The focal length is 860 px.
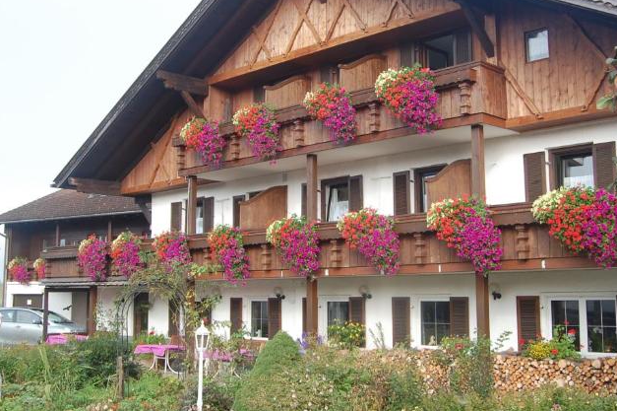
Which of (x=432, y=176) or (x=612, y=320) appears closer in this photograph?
(x=612, y=320)

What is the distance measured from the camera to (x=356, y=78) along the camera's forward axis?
20.2 metres

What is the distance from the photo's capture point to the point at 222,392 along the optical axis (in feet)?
45.1

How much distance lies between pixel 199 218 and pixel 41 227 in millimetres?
13563

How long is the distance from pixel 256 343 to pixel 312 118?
20.0 feet

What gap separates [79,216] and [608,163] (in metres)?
22.4

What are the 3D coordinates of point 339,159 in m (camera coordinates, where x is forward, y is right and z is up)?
(21.14, 0.78, 1.14)

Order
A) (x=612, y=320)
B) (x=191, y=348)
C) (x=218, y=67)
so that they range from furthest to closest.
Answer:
(x=218, y=67)
(x=191, y=348)
(x=612, y=320)

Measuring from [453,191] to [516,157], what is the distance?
4.83ft

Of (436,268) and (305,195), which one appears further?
(305,195)

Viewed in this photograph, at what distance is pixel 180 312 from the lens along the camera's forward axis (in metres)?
23.2

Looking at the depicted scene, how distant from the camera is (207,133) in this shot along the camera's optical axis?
22630 mm

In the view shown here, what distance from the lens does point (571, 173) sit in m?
17.0

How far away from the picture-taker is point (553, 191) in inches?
606

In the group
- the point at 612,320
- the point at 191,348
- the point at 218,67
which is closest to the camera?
the point at 612,320

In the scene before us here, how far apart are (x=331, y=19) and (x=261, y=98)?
379 centimetres

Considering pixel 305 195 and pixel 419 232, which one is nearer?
pixel 419 232

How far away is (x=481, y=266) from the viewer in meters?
16.2

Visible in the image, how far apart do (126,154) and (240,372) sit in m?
12.2

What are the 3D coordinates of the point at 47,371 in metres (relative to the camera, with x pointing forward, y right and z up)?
(17.71, -5.27, -3.34)

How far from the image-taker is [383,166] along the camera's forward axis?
20458 mm

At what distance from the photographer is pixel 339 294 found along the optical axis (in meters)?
21.2

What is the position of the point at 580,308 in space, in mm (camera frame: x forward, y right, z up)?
(16524, 5222, -1965)
